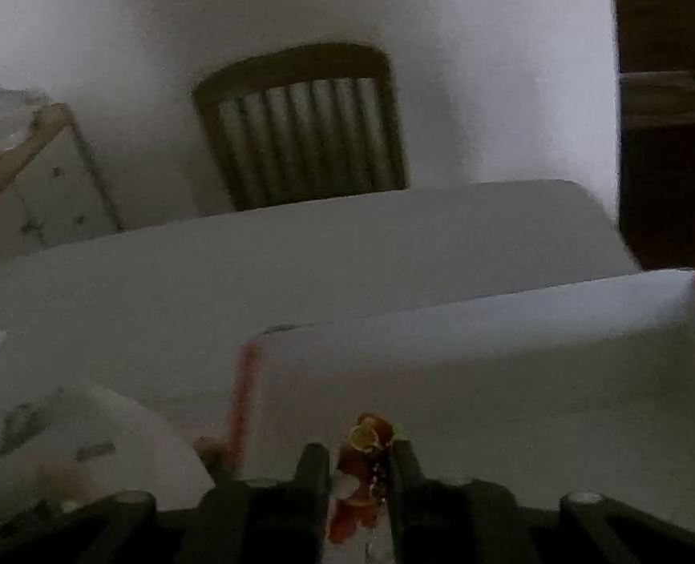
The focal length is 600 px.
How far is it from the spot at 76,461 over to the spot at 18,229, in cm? Best guess: 109.4 cm.
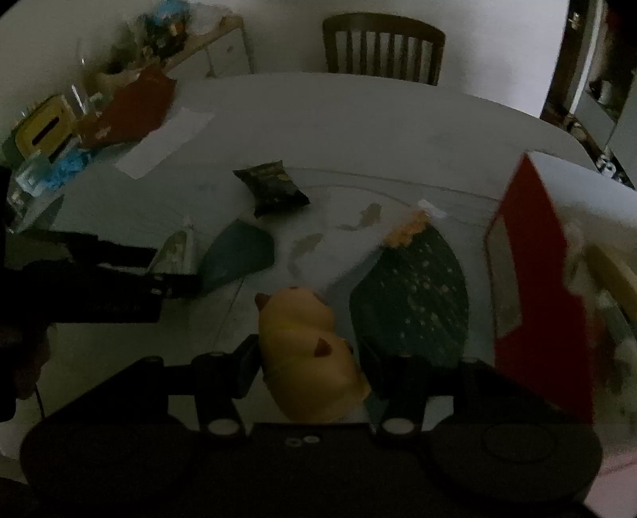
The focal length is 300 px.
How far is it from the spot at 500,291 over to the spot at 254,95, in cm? Best guess: 48.0 cm.
